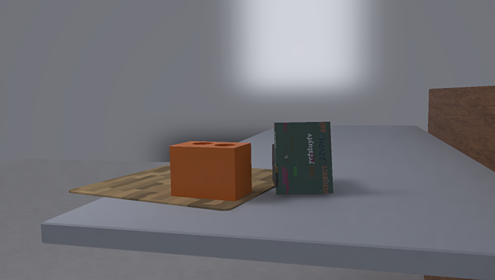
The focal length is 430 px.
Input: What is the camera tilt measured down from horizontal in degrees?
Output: 6 degrees.
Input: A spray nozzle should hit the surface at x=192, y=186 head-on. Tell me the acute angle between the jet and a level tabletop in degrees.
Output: 0 degrees.
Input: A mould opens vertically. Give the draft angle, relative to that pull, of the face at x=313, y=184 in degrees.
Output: 13 degrees.
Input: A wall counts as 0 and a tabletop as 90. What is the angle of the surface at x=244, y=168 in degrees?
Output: 0 degrees.
